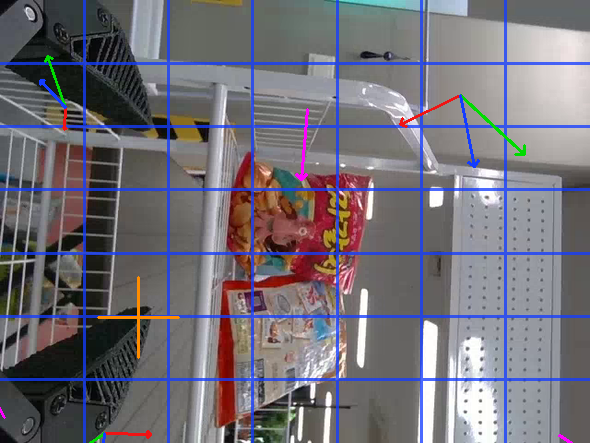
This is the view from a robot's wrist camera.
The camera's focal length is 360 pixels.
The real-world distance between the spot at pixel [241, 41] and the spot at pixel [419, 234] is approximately 5.5 feet.
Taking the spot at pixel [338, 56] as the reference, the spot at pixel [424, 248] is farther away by 3.0 feet.
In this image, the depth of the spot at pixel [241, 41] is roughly 5.2 feet.
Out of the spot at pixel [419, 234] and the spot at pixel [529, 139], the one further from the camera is the spot at pixel [419, 234].
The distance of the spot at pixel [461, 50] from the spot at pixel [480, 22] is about 0.6 feet.
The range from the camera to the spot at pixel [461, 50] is 5.4 feet.
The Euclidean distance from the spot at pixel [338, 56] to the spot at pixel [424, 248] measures 4.8 feet.
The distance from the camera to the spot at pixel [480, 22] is 5.4 feet.
